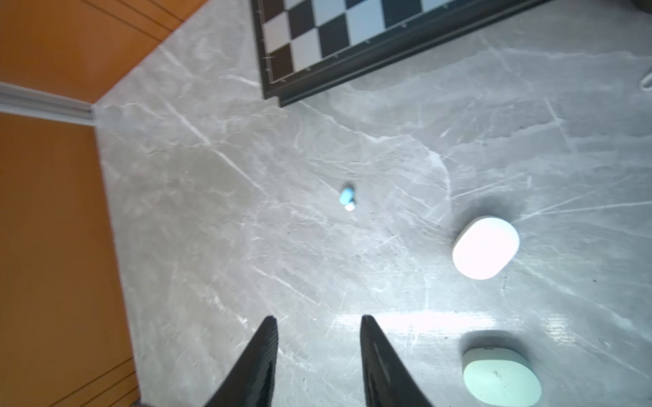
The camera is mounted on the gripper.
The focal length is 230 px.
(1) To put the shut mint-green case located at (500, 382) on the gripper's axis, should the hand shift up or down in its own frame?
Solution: Down.
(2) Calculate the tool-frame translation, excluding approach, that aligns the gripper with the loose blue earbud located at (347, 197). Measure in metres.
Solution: Right 0.038 metres, down 0.039 metres.
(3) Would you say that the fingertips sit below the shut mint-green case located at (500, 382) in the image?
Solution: No.
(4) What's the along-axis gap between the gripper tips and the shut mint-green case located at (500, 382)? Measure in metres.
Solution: About 0.053 metres.
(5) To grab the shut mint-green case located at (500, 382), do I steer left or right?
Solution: Right.
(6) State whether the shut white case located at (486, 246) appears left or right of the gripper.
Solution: Right.
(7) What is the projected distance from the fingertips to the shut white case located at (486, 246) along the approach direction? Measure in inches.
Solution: About 4.2 inches.
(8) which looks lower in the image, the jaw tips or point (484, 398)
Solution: Point (484, 398).
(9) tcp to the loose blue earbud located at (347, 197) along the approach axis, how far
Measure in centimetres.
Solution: About 18.9 centimetres.
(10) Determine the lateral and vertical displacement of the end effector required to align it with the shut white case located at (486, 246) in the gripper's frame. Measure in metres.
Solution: Right 0.157 metres, down 0.045 metres.
